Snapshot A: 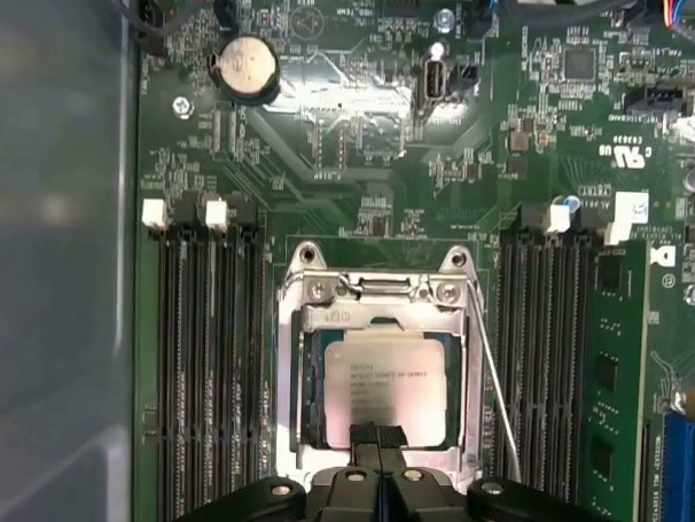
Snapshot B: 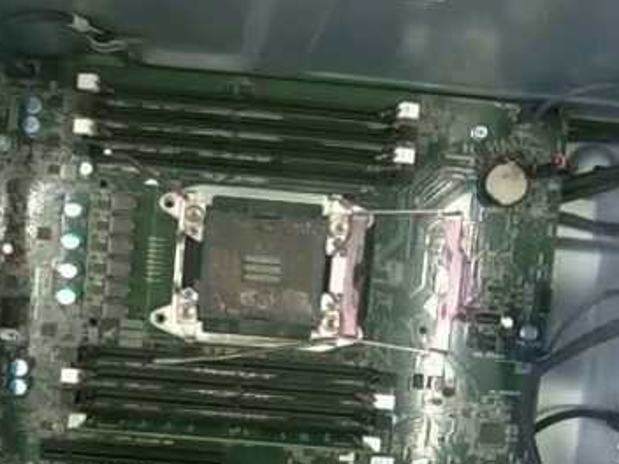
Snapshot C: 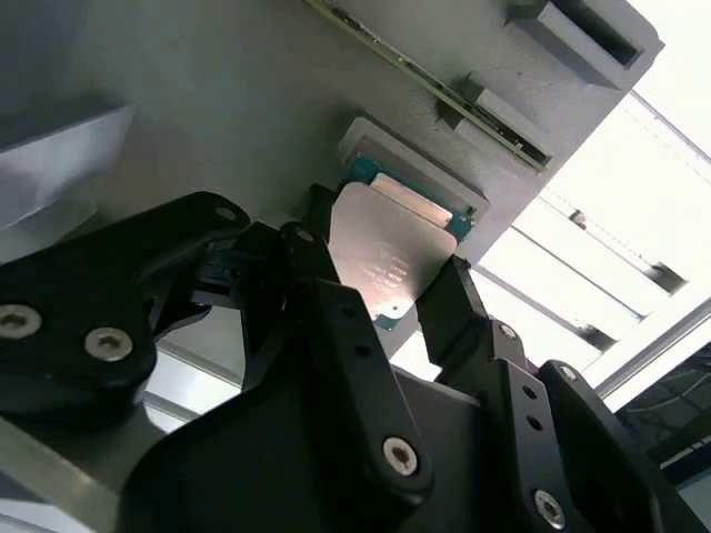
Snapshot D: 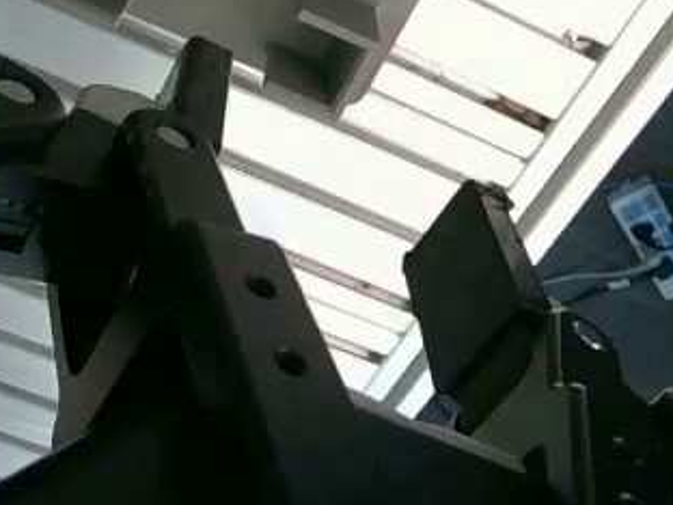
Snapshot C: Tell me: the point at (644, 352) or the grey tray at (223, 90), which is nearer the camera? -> grey tray at (223, 90)
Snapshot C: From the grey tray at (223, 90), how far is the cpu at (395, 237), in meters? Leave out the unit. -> 0.078
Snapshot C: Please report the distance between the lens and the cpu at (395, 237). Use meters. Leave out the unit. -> 0.140
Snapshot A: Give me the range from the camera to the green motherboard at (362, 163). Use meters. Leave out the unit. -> 0.171
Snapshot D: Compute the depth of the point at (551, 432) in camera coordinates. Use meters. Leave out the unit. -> 0.099
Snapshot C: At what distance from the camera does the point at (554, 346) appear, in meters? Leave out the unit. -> 0.209
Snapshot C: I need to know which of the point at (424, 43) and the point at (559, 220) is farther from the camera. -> point at (559, 220)
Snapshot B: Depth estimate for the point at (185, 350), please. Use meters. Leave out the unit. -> 0.335
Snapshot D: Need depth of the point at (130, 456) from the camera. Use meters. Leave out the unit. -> 0.072
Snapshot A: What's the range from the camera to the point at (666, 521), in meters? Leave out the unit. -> 0.173
